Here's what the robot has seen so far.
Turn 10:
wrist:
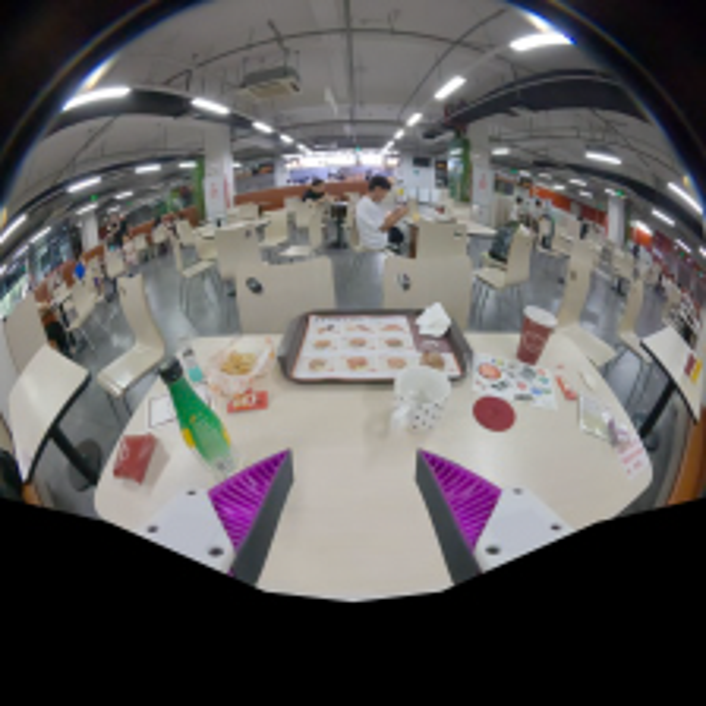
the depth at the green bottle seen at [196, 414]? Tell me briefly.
It's about 0.30 m away.
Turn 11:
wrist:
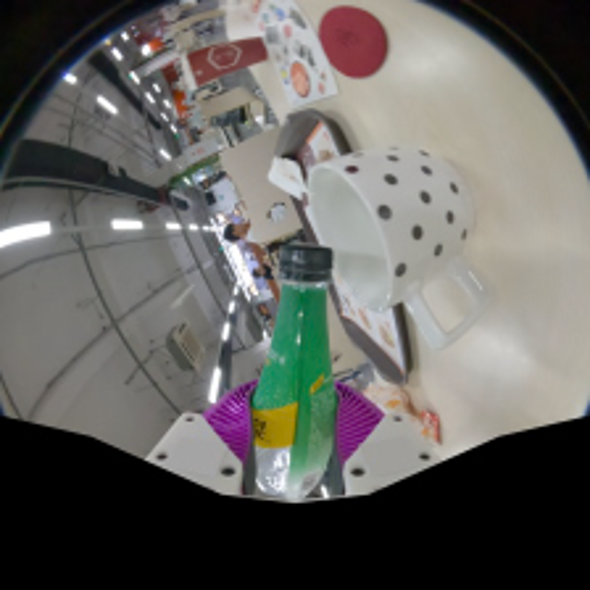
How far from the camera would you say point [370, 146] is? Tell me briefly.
It's about 0.17 m away.
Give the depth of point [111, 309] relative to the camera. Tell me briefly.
Roughly 3.05 m.
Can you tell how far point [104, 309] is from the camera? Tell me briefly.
Estimated at 2.85 m.
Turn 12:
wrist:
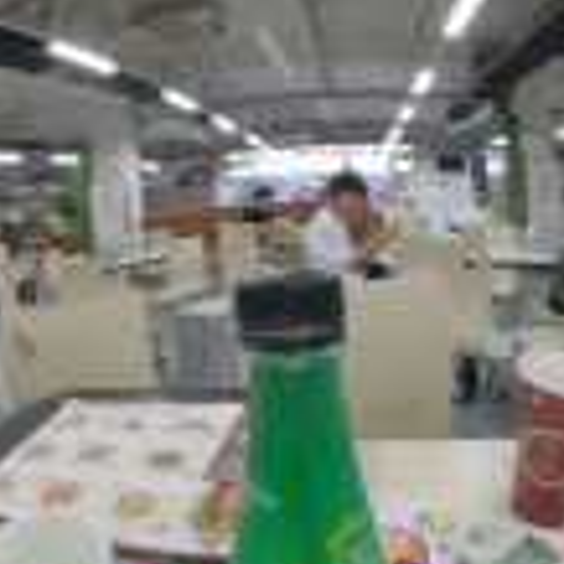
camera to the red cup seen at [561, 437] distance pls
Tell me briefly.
The red cup seen at [561, 437] sits about 0.26 m away.
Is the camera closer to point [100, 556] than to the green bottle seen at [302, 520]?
No
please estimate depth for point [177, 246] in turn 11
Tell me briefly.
About 6.48 m.
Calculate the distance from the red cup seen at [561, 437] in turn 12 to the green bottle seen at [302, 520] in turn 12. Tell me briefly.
About 0.24 m apart.
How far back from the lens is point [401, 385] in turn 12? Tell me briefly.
It's 0.70 m away.
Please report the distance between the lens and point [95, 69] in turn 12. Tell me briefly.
Close to 4.52 m.
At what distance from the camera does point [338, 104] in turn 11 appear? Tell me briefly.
I'd estimate 0.16 m.
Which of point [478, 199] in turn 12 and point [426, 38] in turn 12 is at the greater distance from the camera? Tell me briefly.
point [478, 199] in turn 12
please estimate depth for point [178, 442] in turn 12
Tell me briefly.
Depth: 0.44 m.
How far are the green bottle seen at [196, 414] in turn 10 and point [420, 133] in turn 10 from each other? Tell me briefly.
My estimate is 8.60 m.
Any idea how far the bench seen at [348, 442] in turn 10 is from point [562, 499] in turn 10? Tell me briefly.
~0.39 m
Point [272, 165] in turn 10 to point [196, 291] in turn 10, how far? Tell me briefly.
I get 5.31 m.
